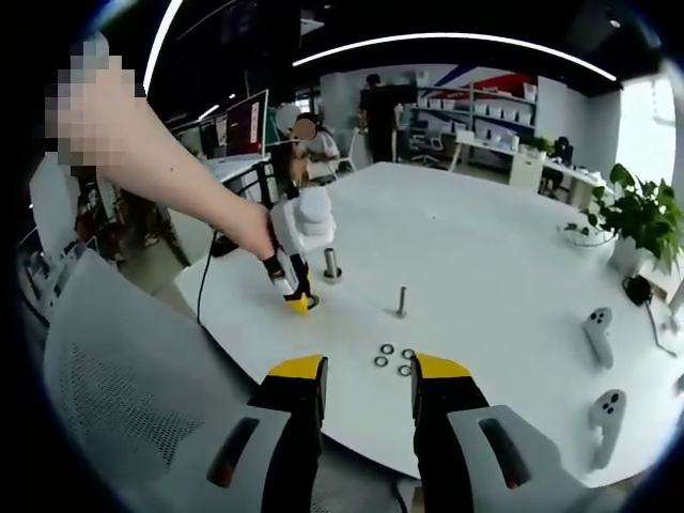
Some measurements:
- How far is the spot at (522,179) from me, looking through this camera, in inches? Tell me briefly.
- Roughly 81 inches.
- what is distance of the spot at (336,205) to the camera
[inches] Tell me briefly.
- 28 inches.
- what depth is the spot at (526,252) at
[inches] Answer in a sentence.
- It's about 18 inches away.
